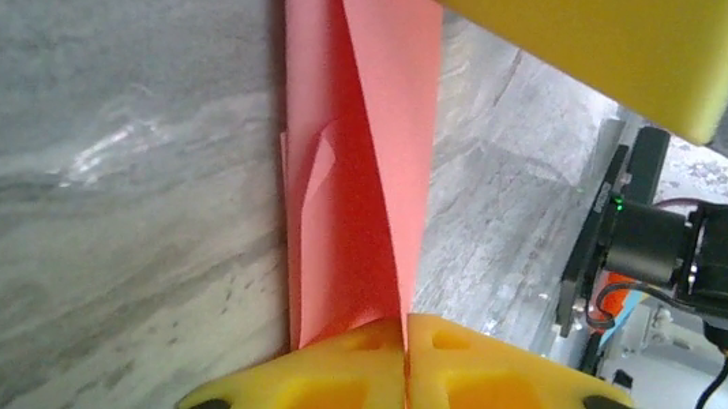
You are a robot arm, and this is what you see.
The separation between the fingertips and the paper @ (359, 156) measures 1.5 inches.
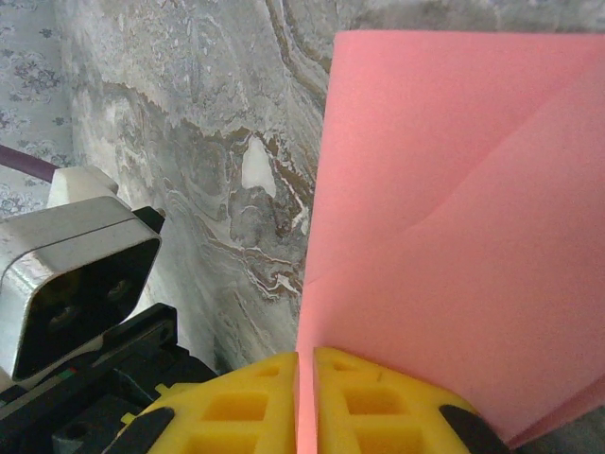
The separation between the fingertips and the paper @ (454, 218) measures 2.1 inches.
